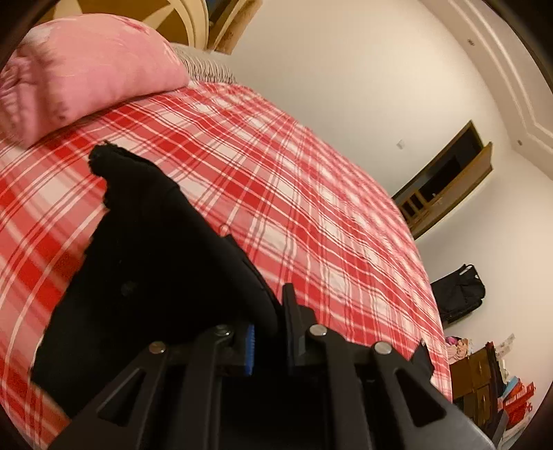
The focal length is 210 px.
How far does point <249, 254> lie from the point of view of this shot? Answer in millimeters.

approximately 324 mm

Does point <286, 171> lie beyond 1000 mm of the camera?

no

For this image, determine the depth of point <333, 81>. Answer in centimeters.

approximately 155.3 cm

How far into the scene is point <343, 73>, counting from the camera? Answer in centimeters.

approximately 149.0 cm

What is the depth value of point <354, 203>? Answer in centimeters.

approximately 79.4 cm

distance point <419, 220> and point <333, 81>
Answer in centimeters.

approximately 187.7 cm

